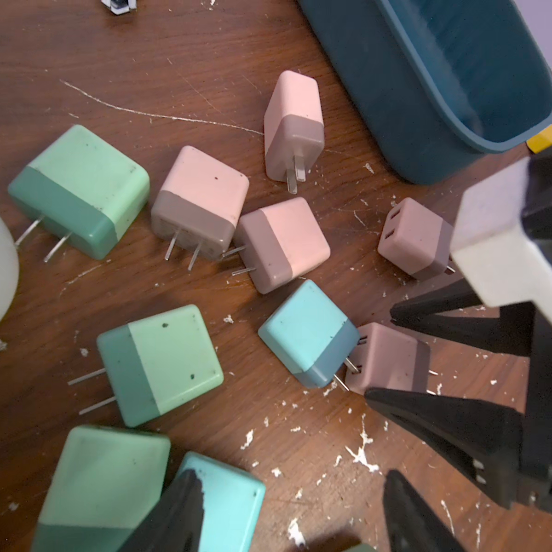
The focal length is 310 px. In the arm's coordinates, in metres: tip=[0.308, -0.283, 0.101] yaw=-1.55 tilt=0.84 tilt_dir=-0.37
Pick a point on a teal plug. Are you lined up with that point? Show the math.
Teal plug: pixel (228, 497)
Going straight down, the gripper lands at: (229, 444)
Gap right in the picture ≈ -0.005 m
Gap up in the picture ≈ -0.018 m
Picture right, in the arm's axes = (cos(yaw), sin(yaw)) = (cos(-1.55), sin(-1.55)) = (0.021, -1.000)
Picture up, in the arm's axes = (-sin(yaw), cos(yaw)) = (1.000, 0.021)
Move = gap right * picture right + gap up * picture up = -0.005 * (0.021, -1.000) + (-0.018) * (1.000, 0.021) = (-0.018, 0.005) m
Goal = tip + move = (0.308, -0.283) + (-0.018, 0.005) = (0.290, -0.278) m
Length of the move = sqrt((-0.018)^2 + 0.005^2) = 0.019 m
Lined up (within 0.02 m)? 0.019 < 0.02, so yes
